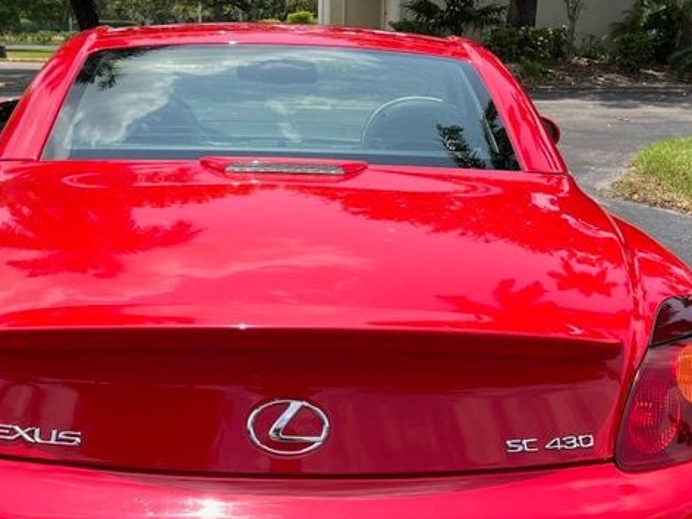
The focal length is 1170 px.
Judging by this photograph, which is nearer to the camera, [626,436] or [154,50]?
[626,436]

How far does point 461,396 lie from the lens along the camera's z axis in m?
1.93

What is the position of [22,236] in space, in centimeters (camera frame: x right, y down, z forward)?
(-62, -4, 224)

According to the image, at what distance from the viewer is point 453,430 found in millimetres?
1922

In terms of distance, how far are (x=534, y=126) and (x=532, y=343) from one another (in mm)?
1388

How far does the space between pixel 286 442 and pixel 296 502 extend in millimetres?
101

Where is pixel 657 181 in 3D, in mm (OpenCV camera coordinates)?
(2805, -693, 10731)

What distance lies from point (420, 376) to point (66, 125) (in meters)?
1.51

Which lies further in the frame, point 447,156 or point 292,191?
point 447,156

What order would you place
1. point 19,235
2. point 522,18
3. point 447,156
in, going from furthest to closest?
point 522,18 > point 447,156 > point 19,235

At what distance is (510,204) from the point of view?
8.62 feet

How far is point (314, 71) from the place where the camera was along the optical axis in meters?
3.35

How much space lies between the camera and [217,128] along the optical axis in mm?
3127

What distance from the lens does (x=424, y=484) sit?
1.90 m

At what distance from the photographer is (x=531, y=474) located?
1934 millimetres

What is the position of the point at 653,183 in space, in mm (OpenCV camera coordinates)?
(2728, -658, 10584)

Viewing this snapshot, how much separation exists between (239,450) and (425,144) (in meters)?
1.43

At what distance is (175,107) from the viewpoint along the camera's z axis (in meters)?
3.16

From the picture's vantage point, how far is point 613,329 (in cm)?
204

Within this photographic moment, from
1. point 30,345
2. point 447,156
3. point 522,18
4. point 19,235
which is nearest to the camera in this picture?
point 30,345

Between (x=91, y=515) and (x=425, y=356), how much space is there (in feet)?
1.97

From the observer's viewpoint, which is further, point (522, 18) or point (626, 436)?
point (522, 18)

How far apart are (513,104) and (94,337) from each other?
1.75 metres
